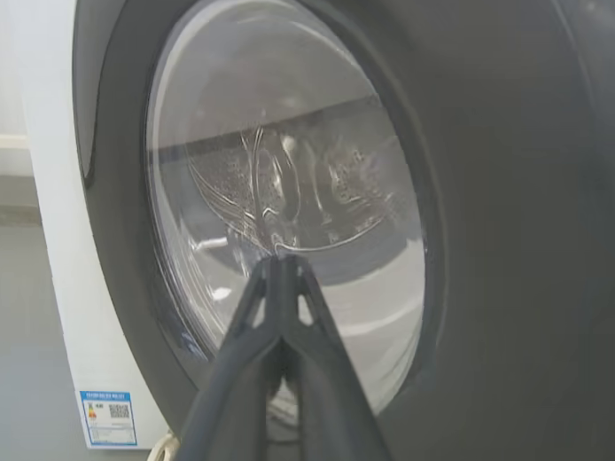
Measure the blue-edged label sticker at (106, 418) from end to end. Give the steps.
Physical span ~ 6.5 cm
Edge pixels: (84, 418), (132, 418)
Span in pixels = 132 - 84 = 48 px
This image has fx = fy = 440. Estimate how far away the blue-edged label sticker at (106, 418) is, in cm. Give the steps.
Depth = focal length * physical span / span in pixels = 440 * 6.5 / 48 = 59.6 cm
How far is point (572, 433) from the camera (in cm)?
13.5
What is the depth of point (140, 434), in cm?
59.9
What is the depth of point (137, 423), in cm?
59.1
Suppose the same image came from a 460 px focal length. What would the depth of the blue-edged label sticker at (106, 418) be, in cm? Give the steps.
Depth = focal length * physical span / span in pixels = 460 * 6.5 / 48 = 62.3 cm
